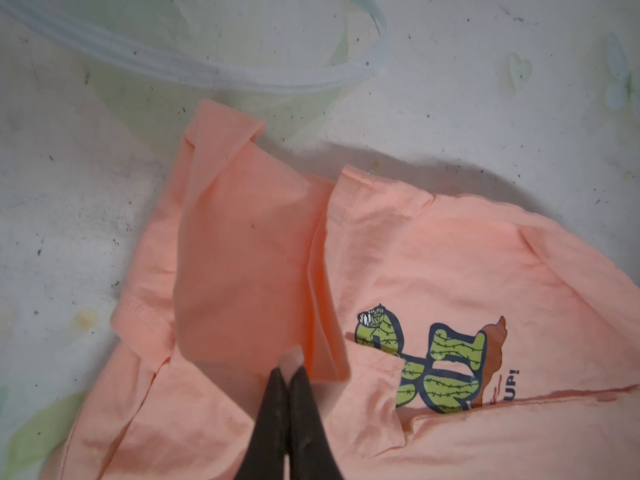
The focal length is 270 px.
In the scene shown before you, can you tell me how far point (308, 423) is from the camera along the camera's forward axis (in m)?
0.070

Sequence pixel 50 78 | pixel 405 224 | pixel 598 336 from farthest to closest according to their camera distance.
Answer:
pixel 598 336 → pixel 405 224 → pixel 50 78

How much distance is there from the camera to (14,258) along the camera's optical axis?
14.3 centimetres

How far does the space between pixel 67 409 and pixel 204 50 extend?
244mm

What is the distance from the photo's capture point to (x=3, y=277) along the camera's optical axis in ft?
0.465

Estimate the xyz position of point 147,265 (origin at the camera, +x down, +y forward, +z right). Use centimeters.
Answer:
(1.5, 15.5, -10.7)

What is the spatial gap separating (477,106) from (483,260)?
0.464 ft

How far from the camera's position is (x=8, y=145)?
0.139 meters

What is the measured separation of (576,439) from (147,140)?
539mm

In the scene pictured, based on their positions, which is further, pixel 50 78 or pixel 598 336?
pixel 598 336

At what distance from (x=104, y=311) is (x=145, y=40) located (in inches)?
6.77

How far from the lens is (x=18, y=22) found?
0.137 metres

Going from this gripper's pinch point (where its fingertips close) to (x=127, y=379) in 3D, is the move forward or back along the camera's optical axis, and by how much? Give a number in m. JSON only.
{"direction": "forward", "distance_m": 0.068}

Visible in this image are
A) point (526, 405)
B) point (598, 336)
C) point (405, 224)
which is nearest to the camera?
point (405, 224)

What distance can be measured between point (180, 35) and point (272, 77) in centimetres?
6.7

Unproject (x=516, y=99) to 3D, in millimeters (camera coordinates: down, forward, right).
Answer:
(-136, 299, 199)

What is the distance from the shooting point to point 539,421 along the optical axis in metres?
0.335

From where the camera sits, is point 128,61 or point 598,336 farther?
point 598,336

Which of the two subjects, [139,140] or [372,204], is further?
[372,204]

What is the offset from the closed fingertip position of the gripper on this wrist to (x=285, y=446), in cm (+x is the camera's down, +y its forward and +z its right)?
(-0.3, -3.1, 0.4)

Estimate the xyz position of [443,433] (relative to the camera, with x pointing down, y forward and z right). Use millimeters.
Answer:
(171, 276, 114)

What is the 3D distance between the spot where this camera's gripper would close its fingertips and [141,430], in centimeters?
15.2

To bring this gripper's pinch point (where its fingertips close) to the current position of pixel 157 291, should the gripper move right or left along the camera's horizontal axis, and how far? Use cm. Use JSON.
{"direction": "left", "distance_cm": 9.0}

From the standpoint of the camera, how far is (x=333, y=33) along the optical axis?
0.711ft

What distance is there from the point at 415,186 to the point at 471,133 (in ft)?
0.265

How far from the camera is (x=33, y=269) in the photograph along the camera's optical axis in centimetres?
14.7

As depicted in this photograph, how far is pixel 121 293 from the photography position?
15.5 centimetres
